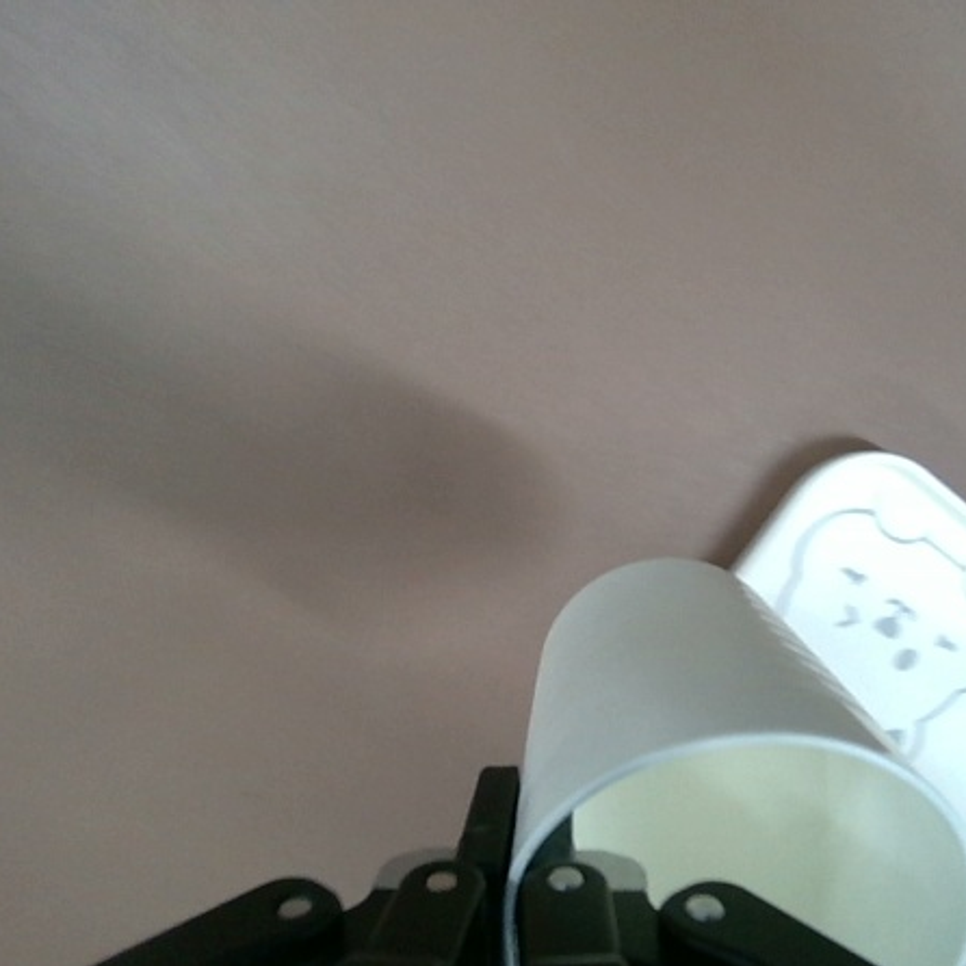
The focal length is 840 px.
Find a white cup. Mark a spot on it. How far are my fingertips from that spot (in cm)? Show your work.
Where the fingertips would meet: at (523, 846), depth ~ 16.4 cm
White cup: at (692, 795), depth ~ 18.8 cm
Forward = object depth - fingertip depth = 18.8 - 16.4 = 2.4 cm
Right of the fingertips ~ 3.6 cm
Down from the fingertips ~ -0.2 cm
Straight-line distance = sqrt(forward**2 + right**2 + down**2) = sqrt(2.4**2 + 3.6**2 + (-0.2)**2) = 4.3 cm
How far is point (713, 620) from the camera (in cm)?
15.8
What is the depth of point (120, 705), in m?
0.285
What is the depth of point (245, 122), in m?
0.249
